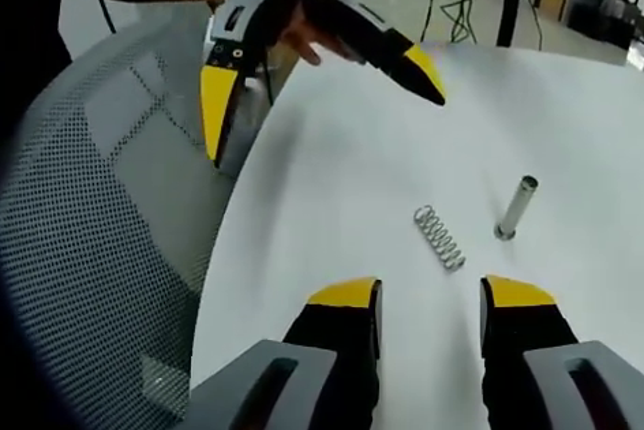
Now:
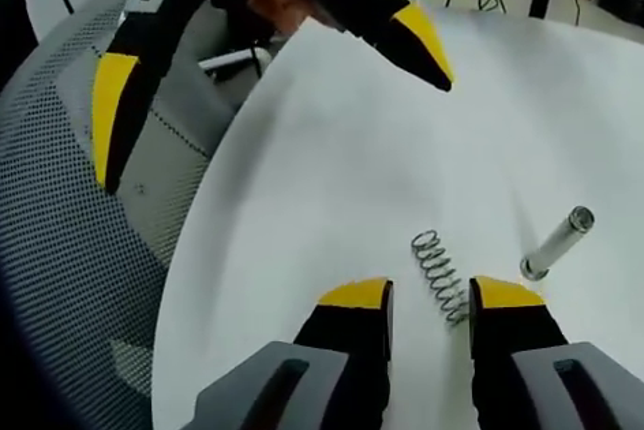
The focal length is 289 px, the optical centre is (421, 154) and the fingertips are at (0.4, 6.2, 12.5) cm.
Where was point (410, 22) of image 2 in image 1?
[416, 58]
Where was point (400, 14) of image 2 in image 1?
[409, 52]
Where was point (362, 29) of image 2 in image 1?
[379, 62]
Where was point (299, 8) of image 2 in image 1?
[323, 44]
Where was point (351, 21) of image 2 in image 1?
[371, 56]
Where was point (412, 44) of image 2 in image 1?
[418, 74]
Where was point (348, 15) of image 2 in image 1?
[368, 52]
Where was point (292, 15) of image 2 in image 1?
[315, 49]
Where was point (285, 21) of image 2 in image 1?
[307, 53]
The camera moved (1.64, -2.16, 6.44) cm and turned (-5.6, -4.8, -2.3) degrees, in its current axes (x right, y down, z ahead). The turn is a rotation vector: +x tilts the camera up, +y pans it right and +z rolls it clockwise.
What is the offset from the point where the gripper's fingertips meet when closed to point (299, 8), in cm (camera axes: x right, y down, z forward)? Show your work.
In image 1: (323, 44)
Lens distortion: too large to triangulate
Estimated depth ≈ 16.7 cm
Right of the camera ≈ -8.4 cm
Down from the camera ≈ -10.0 cm
Offset = (right, down, depth) − fingertips = (-8.4, -10.0, 16.7) − (0.4, 6.2, 12.5) = (-8.8, -16.2, 4.2) cm
Would the fingertips close on that exact spot? no
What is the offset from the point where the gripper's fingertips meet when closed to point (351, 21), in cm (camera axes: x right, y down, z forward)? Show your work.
In image 1: (371, 56)
Lens distortion: large, but it has little effect on this depth
Without the rotation = (371, 56) rotated by (5.6, 4.8, 2.3) degrees = (399, 23)
Shift in x = 399 − 351 = 48 px
Pixels from centre = 399 − 421 = -22 px
Depth = (focal length × move right − pixels from centre × move ahead) ÷ shift = (289 × 1.64 − (-22) × 6.44) ÷ 48 = (473.96 − (-141.68)) ÷ 48 = 615.64 ÷ 48 = 12.8 cm
Right of the camera ≈ -3.5 cm
Down from the camera ≈ -6.5 cm
Offset = (right, down, depth) − fingertips = (-3.5, -6.5, 12.8) − (0.4, 6.2, 12.5) = (-3.9, -12.7, 0.3) cm
Would the fingertips close on that exact spot? no
